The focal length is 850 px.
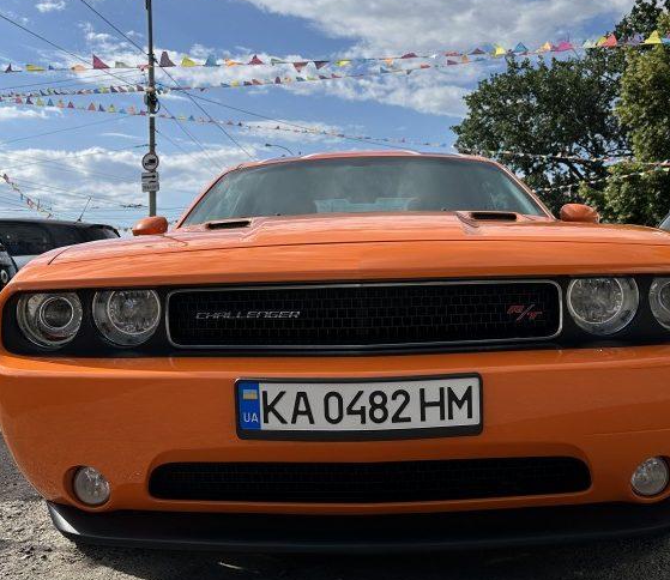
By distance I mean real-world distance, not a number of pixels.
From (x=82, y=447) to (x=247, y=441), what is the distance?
0.44m

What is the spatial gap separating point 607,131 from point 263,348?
146 feet

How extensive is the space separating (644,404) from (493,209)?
1.50 meters

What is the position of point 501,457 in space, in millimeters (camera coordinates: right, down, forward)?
(402, 402, 2070)

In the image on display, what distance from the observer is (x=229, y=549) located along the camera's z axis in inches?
82.1

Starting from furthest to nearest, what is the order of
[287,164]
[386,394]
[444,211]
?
[287,164], [444,211], [386,394]

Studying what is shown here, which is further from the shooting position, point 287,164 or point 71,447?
point 287,164

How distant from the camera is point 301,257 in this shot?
2.20 metres

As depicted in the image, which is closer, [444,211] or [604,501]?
[604,501]

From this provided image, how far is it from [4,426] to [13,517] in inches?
44.7

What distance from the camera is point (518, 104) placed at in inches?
1748

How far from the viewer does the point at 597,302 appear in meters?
2.21

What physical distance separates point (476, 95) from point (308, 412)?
4471 centimetres

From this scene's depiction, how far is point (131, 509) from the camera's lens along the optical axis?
2.25m

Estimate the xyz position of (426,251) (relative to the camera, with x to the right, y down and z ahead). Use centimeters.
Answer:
(23, -10, 218)

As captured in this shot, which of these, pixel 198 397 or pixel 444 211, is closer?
pixel 198 397

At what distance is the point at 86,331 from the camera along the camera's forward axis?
225 centimetres

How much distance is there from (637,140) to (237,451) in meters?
23.8

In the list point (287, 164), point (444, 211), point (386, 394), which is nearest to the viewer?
point (386, 394)

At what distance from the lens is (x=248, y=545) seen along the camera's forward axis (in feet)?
6.82

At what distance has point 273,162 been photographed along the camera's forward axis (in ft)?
13.2

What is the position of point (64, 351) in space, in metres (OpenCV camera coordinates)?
(-0.72, 0.16, 2.26)

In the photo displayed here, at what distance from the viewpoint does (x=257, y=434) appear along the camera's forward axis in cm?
206
